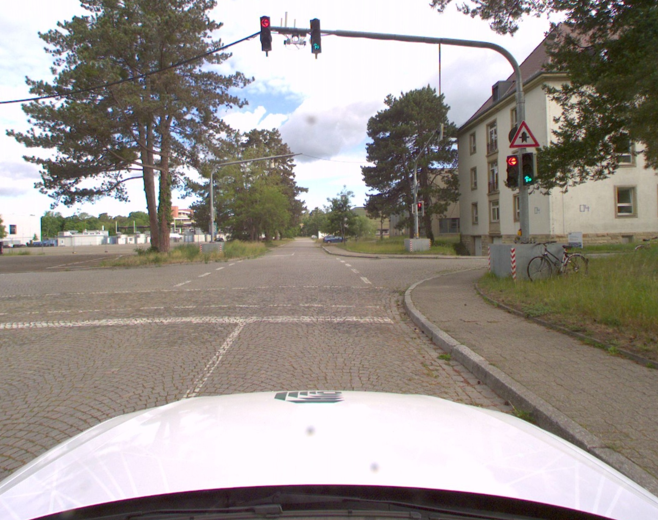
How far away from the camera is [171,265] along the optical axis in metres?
22.9

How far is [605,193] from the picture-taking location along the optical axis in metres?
29.2

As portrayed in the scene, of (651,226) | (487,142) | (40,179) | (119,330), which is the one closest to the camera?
(119,330)

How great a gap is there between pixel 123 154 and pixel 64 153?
445 cm

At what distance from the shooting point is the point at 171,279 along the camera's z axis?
1518cm

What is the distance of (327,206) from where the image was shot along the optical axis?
55.8 metres

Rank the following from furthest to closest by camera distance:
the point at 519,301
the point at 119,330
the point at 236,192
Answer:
the point at 236,192, the point at 519,301, the point at 119,330

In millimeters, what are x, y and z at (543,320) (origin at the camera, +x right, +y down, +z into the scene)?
(3217, 881, 6503)

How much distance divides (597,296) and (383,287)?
6378 mm

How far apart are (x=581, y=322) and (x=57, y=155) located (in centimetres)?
2622

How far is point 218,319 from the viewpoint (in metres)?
7.58

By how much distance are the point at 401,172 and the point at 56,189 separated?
29.6 meters

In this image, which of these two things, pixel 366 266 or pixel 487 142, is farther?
pixel 487 142

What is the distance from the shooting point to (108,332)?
670 centimetres

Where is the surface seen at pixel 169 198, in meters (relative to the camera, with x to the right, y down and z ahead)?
(-10.85, -4.16, 27.01)

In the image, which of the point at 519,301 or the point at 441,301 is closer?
the point at 519,301

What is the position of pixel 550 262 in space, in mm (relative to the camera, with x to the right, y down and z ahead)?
(5591, 26, 10842)

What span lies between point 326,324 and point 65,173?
24.7 metres

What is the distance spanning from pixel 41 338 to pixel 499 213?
3711cm

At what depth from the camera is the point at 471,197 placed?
42.6 meters

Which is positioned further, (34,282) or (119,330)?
(34,282)

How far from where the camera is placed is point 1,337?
21.2 ft

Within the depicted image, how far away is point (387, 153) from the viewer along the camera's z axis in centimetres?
4166
